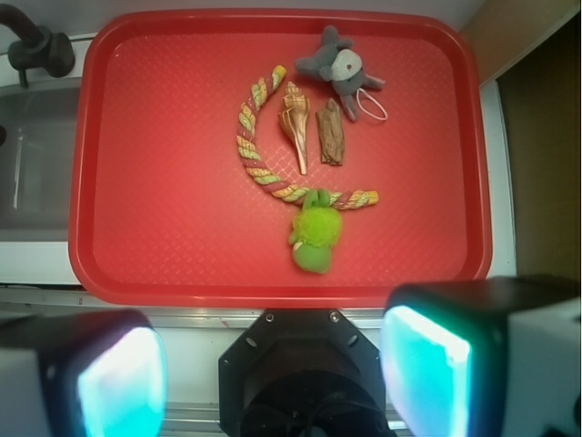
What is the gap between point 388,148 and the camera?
303mm

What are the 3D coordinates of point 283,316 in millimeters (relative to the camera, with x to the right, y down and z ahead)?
(6, 87, 279)

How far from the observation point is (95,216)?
299 mm

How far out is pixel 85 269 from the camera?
28.6cm

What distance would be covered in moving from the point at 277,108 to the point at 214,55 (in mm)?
92

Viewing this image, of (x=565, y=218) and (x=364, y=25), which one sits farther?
(x=364, y=25)

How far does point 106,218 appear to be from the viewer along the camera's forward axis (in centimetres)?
29.8

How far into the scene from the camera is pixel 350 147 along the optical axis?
0.992 feet

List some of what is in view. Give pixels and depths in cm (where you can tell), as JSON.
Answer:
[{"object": "braided rope", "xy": [255, 151]}, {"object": "red tray", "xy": [164, 247], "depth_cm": 29.5}]

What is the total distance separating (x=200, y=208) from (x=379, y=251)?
0.595 ft

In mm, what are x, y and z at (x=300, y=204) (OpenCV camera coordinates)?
(23, -18, 292)

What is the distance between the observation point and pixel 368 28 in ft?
1.016

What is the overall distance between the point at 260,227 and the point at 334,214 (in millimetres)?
74

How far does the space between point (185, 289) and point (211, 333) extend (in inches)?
2.07

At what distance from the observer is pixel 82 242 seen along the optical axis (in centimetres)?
28.9

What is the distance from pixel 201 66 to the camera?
0.311m
